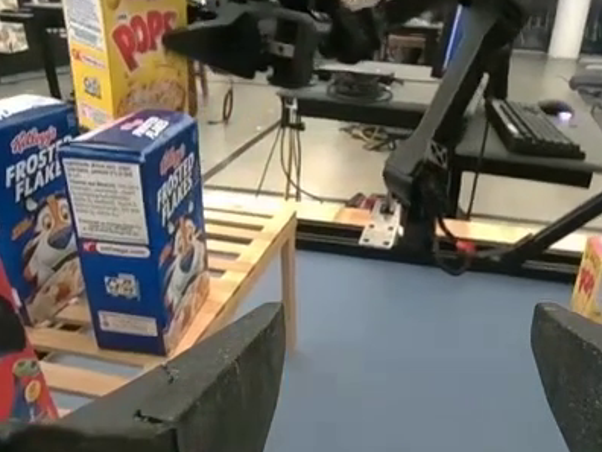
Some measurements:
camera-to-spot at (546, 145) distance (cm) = 99.4
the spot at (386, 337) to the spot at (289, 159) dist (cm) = 90.3
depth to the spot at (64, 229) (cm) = 33.3
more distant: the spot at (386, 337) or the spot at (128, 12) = spot at (386, 337)
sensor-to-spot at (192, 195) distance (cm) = 30.6
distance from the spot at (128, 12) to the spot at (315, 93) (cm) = 81.7
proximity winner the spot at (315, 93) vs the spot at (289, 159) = spot at (315, 93)
